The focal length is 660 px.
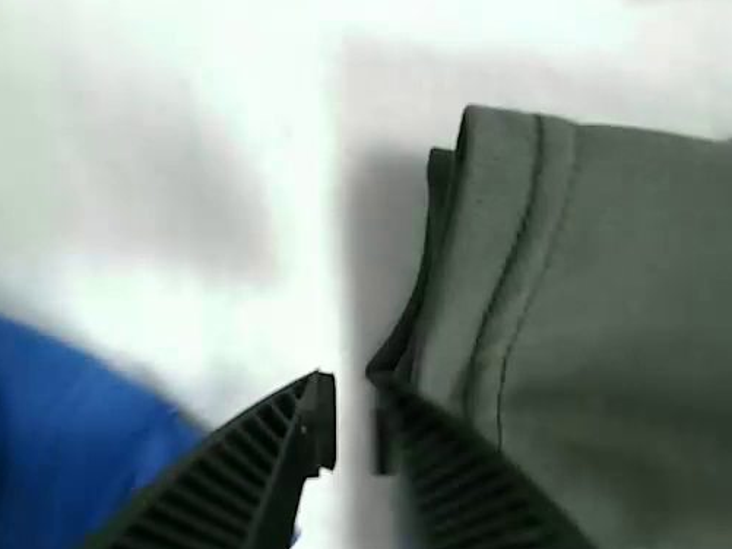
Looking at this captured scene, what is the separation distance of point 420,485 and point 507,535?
1.6 cm

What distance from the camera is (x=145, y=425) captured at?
150mm

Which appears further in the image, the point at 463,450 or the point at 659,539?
the point at 659,539

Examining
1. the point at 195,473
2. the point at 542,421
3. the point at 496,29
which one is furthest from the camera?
the point at 542,421

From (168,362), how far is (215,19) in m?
0.08

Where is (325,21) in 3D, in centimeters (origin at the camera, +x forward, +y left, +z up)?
(13.5, 0.8, 5.1)

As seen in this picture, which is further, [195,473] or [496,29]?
[496,29]

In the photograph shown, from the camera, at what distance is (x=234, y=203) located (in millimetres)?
148

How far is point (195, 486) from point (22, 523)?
77 mm

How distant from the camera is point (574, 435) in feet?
0.54

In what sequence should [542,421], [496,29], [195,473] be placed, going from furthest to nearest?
[542,421], [496,29], [195,473]

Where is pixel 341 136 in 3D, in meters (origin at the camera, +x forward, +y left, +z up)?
(0.143, 0.005, 0.030)

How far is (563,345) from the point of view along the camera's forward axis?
0.16 metres

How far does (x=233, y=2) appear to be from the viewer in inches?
5.26

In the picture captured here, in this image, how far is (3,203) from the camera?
0.487ft

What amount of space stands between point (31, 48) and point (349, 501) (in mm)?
130

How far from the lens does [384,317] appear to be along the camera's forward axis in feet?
0.51

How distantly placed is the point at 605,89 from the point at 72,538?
15.4 cm

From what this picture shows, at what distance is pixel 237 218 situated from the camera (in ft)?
0.49

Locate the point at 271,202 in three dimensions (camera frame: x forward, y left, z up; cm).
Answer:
(14.7, 2.1, 1.6)

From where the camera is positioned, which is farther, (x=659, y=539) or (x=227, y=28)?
(x=659, y=539)

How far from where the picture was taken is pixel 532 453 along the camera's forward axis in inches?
6.45
